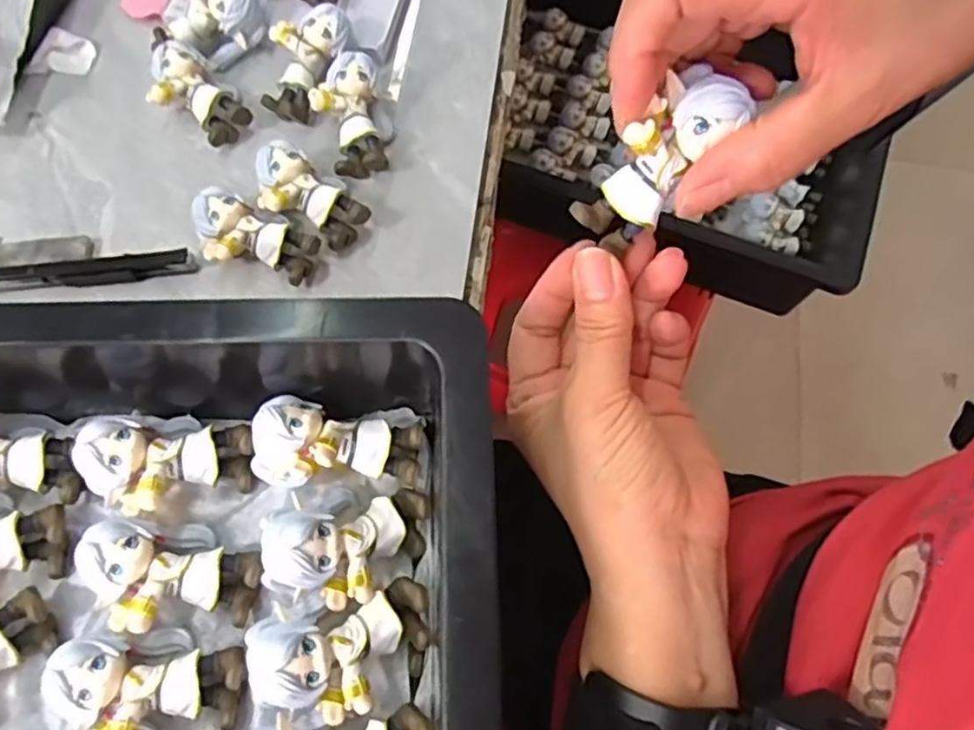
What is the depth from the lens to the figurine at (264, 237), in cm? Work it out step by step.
Edges: (192, 220), (320, 255)
True size across the view ≈ 6.4 cm
Apparent size = √((320 - 192)² + (255 - 220)²) = 133 px
Focal length ≈ 690 px
Depth = focal length × true size / apparent size = 690 × 6.4 / 133 = 33.2 cm
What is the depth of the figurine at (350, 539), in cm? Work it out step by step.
Edges: (260, 546), (421, 546)
True size across the view ≈ 5.7 cm
Apparent size = 421 - 260 = 161 px
Depth = focal length × true size / apparent size = 690 × 5.7 / 161 = 24.4 cm
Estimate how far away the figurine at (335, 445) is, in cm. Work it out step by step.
Edges: (250, 440), (424, 440)
True size across the view ≈ 6.4 cm
Apparent size = 424 - 250 = 174 px
Depth = focal length × true size / apparent size = 690 × 6.4 / 174 = 25.4 cm
